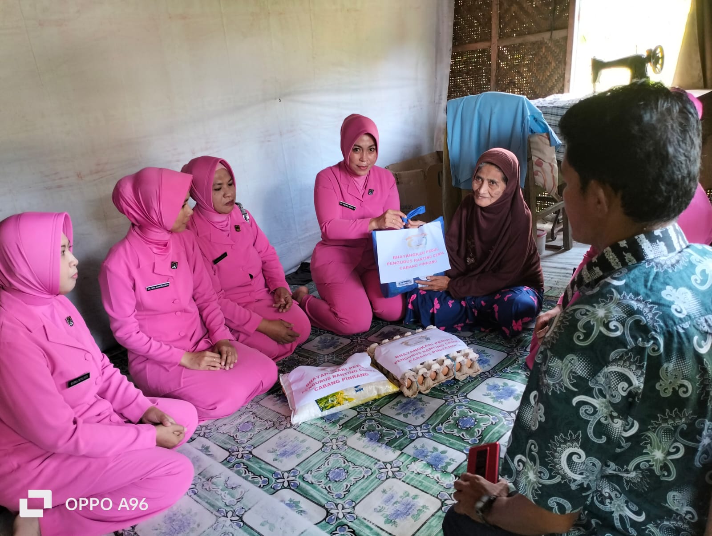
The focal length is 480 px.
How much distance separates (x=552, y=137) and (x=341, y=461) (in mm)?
2139

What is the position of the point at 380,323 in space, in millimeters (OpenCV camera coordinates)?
(132, 296, 2564)

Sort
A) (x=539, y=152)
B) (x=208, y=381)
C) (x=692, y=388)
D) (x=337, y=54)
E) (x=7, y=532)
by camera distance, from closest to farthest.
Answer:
(x=692, y=388) < (x=7, y=532) < (x=208, y=381) < (x=539, y=152) < (x=337, y=54)

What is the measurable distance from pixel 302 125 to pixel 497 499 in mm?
2960

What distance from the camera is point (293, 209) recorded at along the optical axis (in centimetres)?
344

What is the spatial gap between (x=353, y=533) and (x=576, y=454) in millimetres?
829

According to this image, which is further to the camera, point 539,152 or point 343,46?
point 343,46

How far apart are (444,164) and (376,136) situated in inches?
35.6

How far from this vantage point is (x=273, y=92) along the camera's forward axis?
124 inches

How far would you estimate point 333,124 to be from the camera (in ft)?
11.8

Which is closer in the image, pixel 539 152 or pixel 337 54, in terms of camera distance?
pixel 539 152

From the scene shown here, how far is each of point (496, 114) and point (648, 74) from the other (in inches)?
40.1

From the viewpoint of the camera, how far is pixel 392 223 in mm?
2305

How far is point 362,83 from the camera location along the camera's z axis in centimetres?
377

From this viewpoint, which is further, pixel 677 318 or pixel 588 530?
pixel 588 530

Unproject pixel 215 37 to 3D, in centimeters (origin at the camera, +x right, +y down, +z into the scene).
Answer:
(-82, -134, 280)

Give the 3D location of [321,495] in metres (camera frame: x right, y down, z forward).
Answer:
(-0.10, 0.68, 1.45)

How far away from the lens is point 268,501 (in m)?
1.43

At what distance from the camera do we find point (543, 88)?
4.05m

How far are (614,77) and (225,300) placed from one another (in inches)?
133

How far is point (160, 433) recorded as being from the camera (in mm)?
1540

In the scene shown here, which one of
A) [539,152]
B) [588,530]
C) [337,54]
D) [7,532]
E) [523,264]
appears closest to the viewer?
[588,530]

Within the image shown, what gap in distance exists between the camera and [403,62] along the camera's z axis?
4105mm
